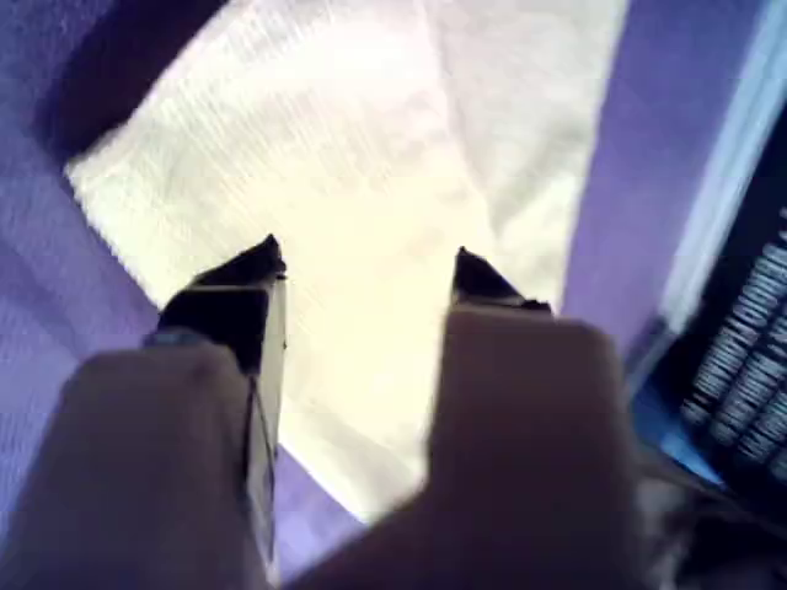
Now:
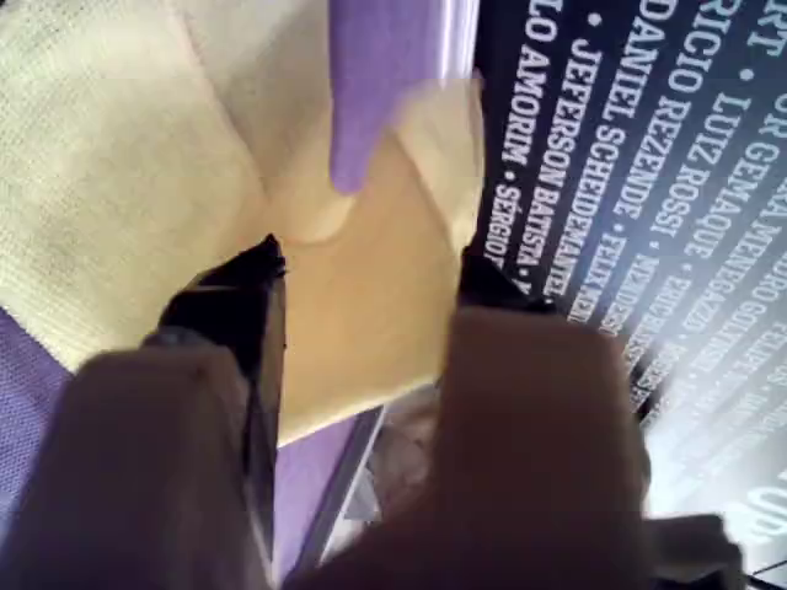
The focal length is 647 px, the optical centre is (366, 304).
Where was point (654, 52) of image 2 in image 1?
out of view
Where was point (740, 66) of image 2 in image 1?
out of view
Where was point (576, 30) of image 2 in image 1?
out of view
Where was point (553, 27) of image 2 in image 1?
out of view
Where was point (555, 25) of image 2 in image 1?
out of view
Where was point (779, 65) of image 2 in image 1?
out of view
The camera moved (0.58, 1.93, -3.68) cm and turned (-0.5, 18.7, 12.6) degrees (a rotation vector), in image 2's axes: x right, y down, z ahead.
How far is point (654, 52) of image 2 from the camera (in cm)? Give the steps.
Match in image 1: out of view, so can't triangulate
Depth by eye ~ 54.9 cm
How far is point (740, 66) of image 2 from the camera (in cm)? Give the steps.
Match in image 1: out of view, so can't triangulate
Depth by eye ~ 53.0 cm
